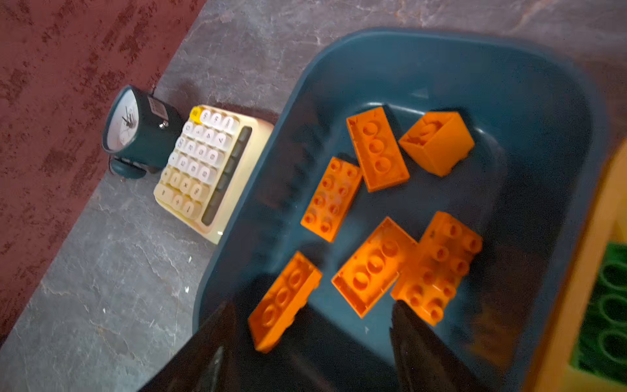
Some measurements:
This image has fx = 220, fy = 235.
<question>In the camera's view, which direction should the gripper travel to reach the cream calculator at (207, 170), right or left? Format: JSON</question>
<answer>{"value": "left"}</answer>
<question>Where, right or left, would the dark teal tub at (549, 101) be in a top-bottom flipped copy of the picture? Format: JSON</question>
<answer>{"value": "right"}</answer>
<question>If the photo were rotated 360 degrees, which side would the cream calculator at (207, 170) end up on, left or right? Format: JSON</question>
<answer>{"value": "left"}</answer>
